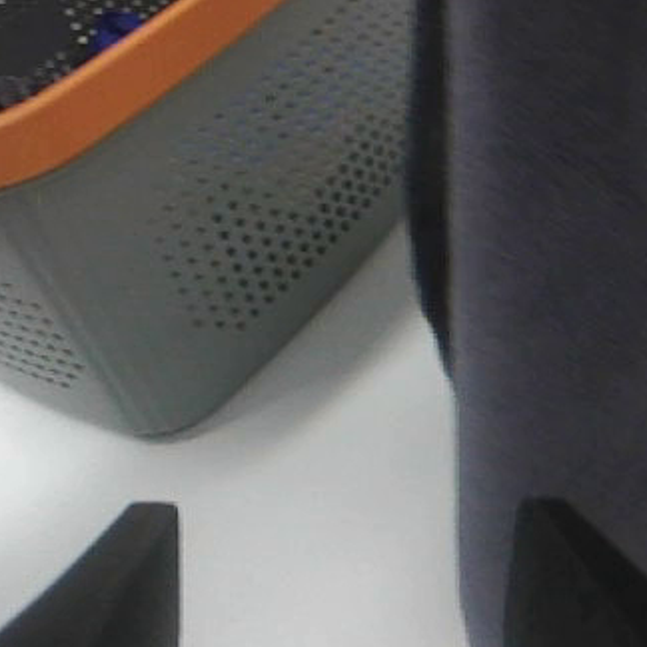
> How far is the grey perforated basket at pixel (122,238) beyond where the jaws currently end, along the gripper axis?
11.4 in from the fingertips.
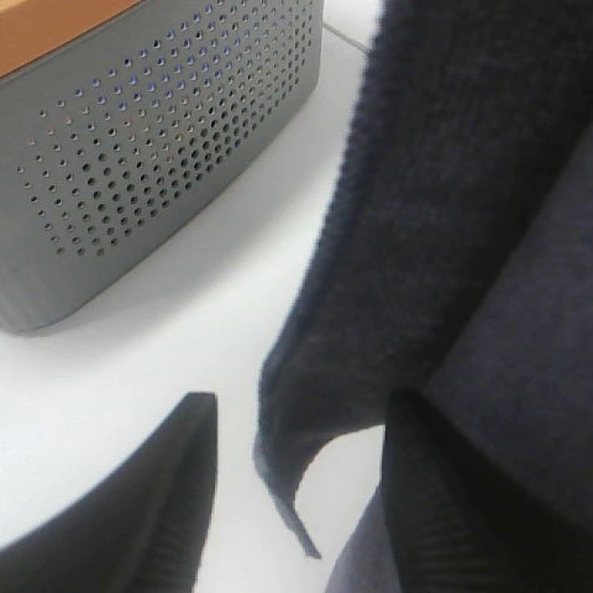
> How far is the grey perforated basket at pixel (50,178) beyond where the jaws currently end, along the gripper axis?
7.7 in from the fingertips.
